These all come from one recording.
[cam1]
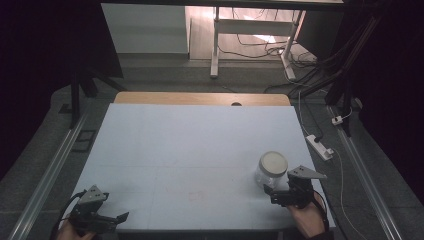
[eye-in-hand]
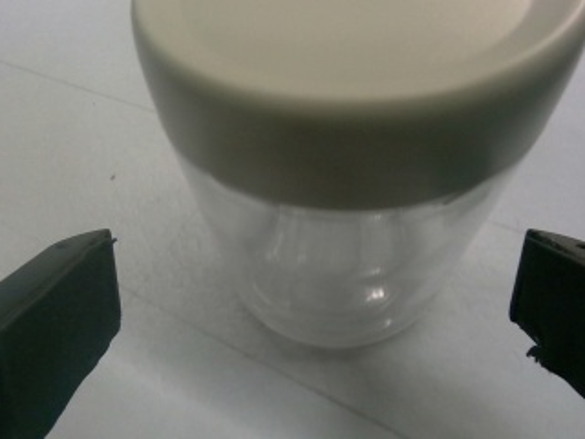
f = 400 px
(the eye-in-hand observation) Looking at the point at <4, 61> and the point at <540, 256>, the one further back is the point at <4, 61>.
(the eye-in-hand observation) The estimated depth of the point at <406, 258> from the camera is 16.3cm.
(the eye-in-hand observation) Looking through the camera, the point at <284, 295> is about 15.8cm away.
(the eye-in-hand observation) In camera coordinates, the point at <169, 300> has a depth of 16.1cm.
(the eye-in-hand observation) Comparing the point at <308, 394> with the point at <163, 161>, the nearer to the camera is the point at <308, 394>.
